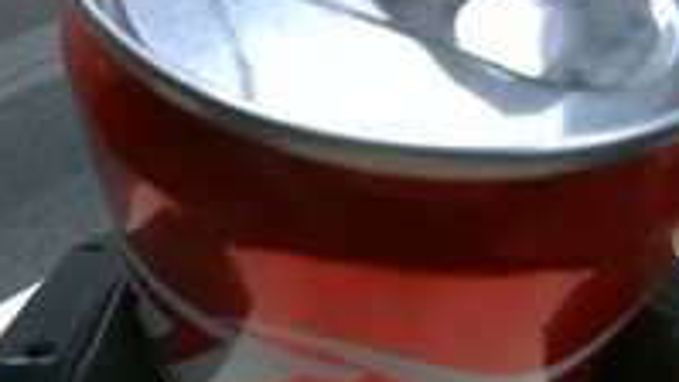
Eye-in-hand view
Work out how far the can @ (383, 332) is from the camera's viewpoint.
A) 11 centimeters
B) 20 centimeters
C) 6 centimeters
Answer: C) 6 centimeters
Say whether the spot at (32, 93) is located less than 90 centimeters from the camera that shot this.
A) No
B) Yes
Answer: A) No
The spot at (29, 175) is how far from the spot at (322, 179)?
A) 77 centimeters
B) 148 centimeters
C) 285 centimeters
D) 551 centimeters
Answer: B) 148 centimeters
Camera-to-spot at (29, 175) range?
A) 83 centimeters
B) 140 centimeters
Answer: B) 140 centimeters
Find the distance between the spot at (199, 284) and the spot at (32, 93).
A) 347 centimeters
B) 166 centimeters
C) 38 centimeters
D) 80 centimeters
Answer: B) 166 centimeters
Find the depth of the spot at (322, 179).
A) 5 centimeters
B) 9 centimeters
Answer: A) 5 centimeters
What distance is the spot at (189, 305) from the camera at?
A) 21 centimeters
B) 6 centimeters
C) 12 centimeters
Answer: B) 6 centimeters
